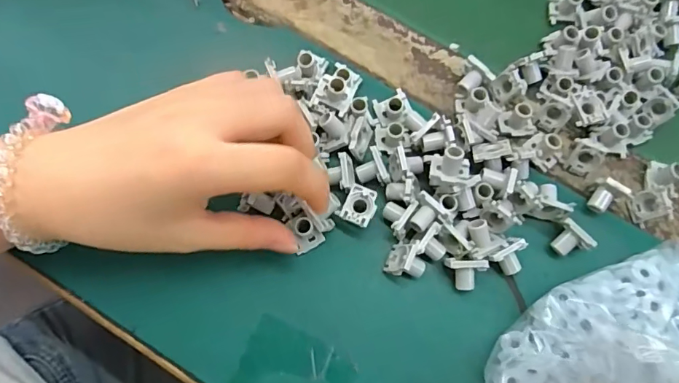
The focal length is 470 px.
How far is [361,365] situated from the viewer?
0.24 meters

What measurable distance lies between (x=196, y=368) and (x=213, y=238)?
0.07 meters

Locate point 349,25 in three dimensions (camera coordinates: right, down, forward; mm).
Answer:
(6, -105, 308)

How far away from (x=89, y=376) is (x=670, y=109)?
0.47 metres

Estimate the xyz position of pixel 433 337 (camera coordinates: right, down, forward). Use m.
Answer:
(0.051, 0.080, 0.252)

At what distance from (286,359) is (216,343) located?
0.128 ft

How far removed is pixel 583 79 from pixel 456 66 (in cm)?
7.8

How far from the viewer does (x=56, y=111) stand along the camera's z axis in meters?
0.22

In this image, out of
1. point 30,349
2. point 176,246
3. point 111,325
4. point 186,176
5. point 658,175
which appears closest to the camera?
point 186,176

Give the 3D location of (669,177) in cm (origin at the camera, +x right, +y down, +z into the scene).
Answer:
(18.9, -0.7, 27.3)

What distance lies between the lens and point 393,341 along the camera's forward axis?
0.25 meters

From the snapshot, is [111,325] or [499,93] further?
[499,93]

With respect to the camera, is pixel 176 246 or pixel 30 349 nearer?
pixel 176 246

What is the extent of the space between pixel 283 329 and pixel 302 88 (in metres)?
0.14

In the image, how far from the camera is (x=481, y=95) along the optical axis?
0.28 metres

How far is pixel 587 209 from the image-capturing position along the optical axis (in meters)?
0.27

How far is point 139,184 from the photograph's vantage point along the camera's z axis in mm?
193

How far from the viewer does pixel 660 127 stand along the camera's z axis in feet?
0.98

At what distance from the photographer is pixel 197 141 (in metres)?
0.20

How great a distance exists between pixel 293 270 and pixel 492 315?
0.11m

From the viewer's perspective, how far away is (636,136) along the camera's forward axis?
0.29m

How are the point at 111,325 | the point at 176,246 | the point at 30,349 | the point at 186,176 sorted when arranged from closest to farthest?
the point at 186,176 → the point at 176,246 → the point at 111,325 → the point at 30,349

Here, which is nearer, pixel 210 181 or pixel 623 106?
pixel 210 181
